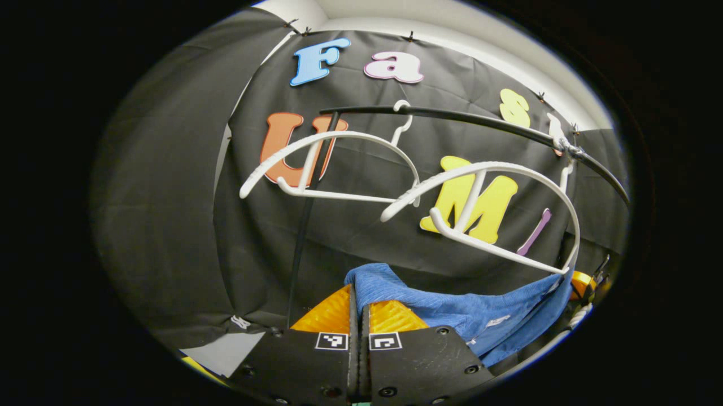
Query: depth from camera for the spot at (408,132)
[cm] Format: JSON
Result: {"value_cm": 51.2}
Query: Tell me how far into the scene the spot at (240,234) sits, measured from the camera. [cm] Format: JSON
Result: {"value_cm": 63.5}
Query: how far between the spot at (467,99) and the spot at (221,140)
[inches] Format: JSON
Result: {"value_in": 36.4}
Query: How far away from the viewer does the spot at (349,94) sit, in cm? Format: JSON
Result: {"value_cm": 50.7}
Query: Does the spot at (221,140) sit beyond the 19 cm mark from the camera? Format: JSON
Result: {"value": true}
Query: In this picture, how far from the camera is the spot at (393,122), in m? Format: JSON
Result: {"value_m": 0.519}
